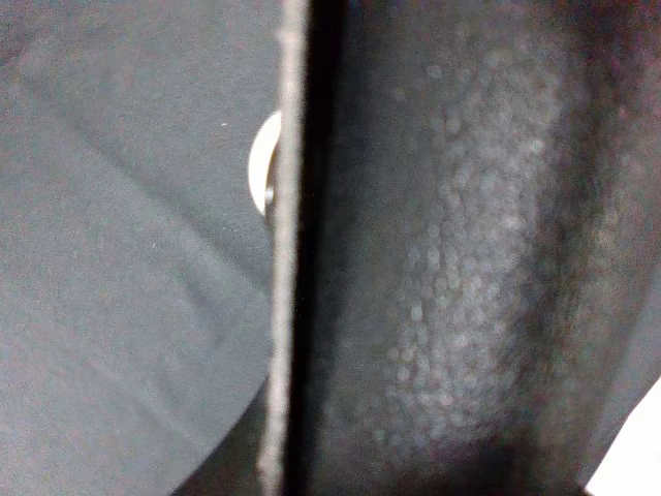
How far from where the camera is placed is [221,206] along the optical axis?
338 millimetres

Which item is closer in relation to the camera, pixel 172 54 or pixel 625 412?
pixel 172 54

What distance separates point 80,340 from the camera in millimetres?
351

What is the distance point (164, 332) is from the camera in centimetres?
35.2

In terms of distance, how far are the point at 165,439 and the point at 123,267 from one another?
104mm

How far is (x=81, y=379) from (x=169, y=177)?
0.13 metres

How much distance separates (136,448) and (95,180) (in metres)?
0.15

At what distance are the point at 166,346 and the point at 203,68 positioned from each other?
15.3cm

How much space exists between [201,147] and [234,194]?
3.0 cm

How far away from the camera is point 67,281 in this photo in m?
0.34

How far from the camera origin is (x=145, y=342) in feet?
1.16

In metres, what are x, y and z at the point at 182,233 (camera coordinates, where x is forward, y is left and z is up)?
(0.341, 0.080, 0.006)

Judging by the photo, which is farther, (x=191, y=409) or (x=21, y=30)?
(x=191, y=409)

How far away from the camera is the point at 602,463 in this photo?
0.38m

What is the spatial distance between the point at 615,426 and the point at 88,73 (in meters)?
0.35

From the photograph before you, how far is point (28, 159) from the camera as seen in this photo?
33.0cm

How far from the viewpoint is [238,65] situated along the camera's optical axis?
1.053ft

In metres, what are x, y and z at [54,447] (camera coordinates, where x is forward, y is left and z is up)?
(0.363, 0.157, -0.116)

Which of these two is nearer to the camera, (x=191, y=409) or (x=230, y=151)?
(x=230, y=151)

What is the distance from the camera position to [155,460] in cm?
36.7

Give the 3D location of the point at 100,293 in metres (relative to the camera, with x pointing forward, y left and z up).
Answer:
(0.346, 0.125, -0.027)
